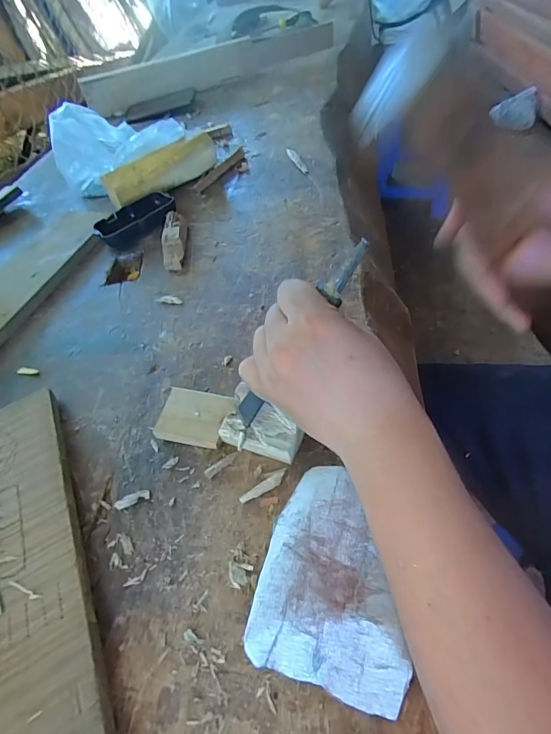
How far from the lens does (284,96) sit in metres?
0.78

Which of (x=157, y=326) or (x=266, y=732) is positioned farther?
(x=157, y=326)

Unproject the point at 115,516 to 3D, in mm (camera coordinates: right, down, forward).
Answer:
(-117, 110, 276)

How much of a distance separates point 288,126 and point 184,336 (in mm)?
515

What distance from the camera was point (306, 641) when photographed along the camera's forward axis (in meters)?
0.21

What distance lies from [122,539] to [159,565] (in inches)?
1.36

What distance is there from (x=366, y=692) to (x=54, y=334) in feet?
1.35

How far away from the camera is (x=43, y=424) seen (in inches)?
12.39

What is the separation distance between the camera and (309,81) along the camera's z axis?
0.82 metres

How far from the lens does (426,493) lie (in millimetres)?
193

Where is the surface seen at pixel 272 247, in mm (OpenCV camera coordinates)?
(-4, -145, 458)

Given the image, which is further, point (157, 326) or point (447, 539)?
point (157, 326)

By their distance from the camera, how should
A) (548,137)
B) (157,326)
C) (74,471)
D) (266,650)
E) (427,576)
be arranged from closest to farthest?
(427,576) < (266,650) < (74,471) < (157,326) < (548,137)

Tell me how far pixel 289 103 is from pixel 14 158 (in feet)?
5.65

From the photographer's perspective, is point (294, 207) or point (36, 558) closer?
point (36, 558)

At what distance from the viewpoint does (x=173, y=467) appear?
29.5 centimetres

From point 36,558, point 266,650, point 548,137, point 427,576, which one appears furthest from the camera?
point 548,137

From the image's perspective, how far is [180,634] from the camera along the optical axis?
0.23 meters

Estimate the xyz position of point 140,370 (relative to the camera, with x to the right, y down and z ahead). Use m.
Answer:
(-0.129, 0.004, 0.362)

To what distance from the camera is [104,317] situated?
1.366 feet

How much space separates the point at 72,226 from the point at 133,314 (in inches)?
8.40

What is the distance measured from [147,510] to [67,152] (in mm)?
529

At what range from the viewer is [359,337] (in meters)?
0.22
